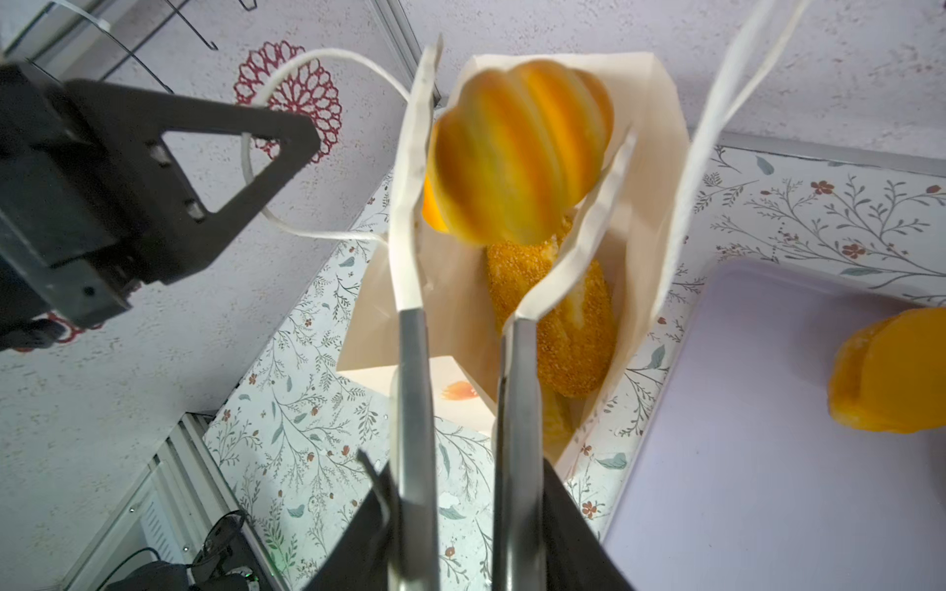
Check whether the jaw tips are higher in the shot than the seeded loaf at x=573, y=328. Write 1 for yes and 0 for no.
0
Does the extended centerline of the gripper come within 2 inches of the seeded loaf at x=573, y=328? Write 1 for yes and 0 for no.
0
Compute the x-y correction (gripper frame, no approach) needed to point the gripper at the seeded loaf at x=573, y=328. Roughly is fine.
8 centimetres right, 5 centimetres down
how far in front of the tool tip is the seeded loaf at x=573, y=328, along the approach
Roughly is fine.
14 centimetres
